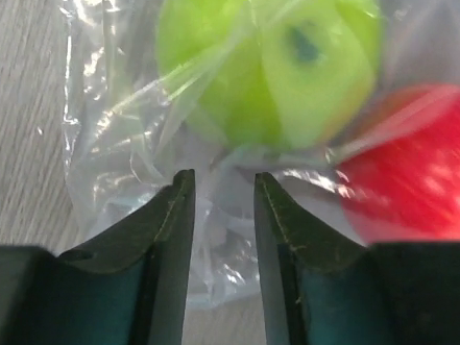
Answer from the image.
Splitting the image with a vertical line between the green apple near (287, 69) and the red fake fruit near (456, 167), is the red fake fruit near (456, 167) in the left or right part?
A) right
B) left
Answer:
A
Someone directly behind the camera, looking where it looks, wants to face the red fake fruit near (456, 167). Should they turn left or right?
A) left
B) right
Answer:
B
